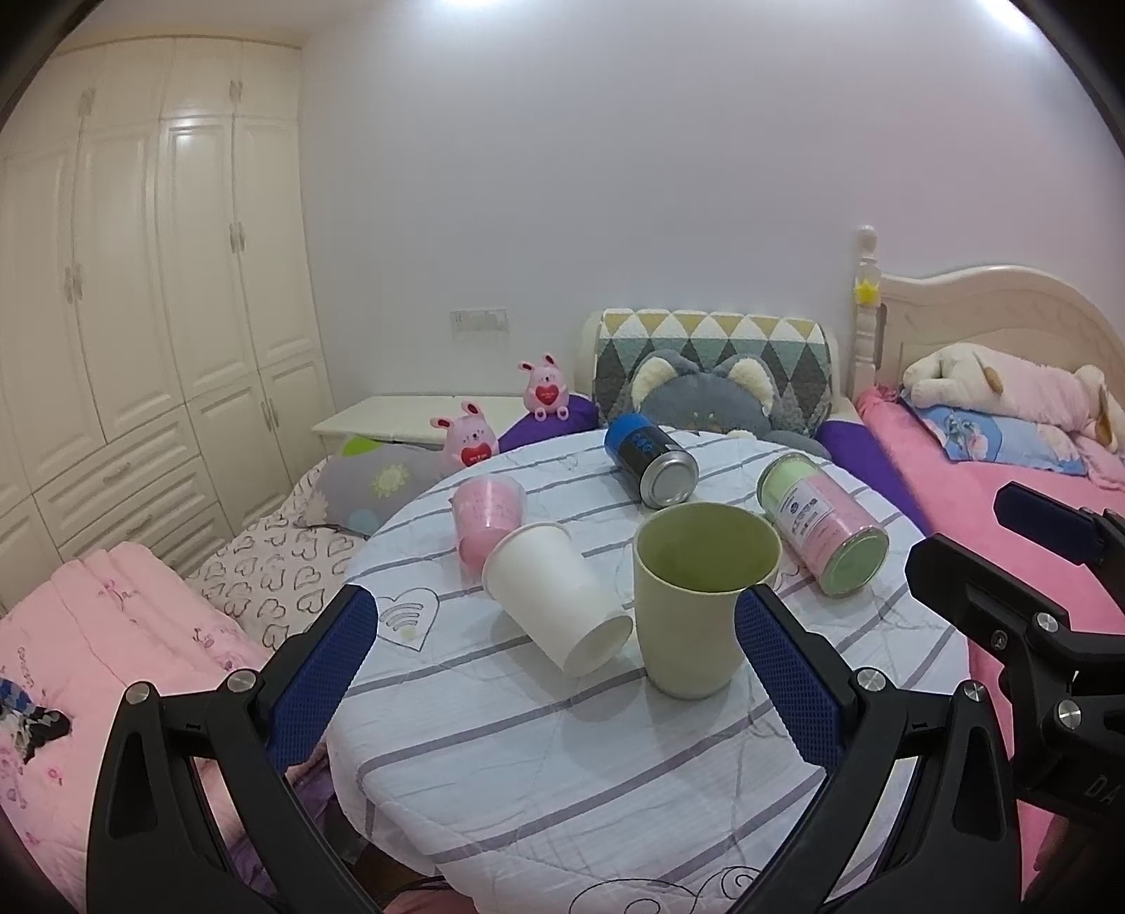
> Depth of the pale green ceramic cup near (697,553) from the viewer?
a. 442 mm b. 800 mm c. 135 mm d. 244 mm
d. 244 mm
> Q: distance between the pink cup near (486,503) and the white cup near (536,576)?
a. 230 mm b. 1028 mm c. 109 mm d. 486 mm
c. 109 mm
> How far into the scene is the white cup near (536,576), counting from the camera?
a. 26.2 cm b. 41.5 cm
a. 26.2 cm
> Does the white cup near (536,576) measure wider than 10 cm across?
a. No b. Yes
a. No
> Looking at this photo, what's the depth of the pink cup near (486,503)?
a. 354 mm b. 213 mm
a. 354 mm
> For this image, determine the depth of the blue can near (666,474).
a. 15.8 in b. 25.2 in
a. 15.8 in
